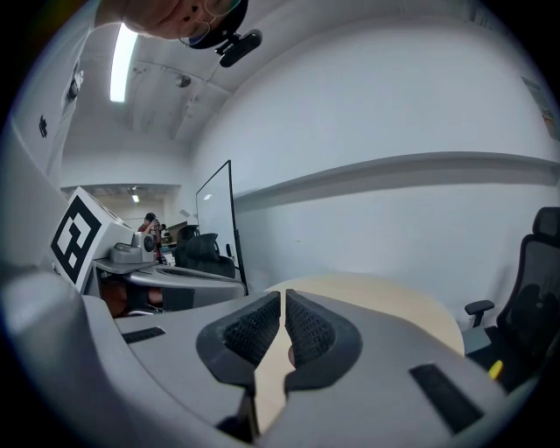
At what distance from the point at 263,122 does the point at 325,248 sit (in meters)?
1.371

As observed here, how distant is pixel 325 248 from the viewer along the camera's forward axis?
1.035 m

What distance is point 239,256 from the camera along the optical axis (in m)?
1.034

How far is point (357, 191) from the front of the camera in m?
0.854

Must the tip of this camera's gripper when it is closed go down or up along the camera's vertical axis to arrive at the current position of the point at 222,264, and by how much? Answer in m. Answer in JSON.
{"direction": "down", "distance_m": 0.190}

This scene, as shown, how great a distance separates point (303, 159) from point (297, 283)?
917 millimetres

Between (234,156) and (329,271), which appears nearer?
(329,271)

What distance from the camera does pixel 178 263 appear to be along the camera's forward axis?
925 mm

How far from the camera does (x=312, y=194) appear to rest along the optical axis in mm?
1063

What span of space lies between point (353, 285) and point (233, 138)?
2.003 meters

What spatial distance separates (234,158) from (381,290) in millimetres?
1861

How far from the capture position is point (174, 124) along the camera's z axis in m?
1.930

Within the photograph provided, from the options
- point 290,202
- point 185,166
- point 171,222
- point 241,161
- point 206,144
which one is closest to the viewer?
point 290,202

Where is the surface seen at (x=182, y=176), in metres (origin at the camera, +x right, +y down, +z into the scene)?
(-2.230, -1.066, 2.466)

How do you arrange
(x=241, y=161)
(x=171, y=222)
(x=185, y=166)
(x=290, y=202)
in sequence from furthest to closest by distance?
(x=171, y=222) > (x=185, y=166) > (x=241, y=161) > (x=290, y=202)

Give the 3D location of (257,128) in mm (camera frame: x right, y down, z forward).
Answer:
(-258, -1018, 1217)

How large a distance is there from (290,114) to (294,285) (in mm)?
1396

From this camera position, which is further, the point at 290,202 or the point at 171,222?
the point at 171,222

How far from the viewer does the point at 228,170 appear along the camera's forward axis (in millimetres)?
1058

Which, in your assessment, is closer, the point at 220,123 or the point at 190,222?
the point at 220,123

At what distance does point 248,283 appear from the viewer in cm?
172.1

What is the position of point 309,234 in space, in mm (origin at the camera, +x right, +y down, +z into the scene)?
(235, 96, 1117)

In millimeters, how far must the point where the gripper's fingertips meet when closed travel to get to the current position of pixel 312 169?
949

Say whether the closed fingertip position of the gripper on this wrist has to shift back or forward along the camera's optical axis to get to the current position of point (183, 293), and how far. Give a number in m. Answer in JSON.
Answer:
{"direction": "back", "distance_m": 0.028}

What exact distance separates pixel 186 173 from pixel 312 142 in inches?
116.02

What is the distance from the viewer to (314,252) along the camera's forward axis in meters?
1.100

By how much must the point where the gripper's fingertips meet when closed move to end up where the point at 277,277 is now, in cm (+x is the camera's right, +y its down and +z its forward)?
(-3.8, 53.6, 127.2)
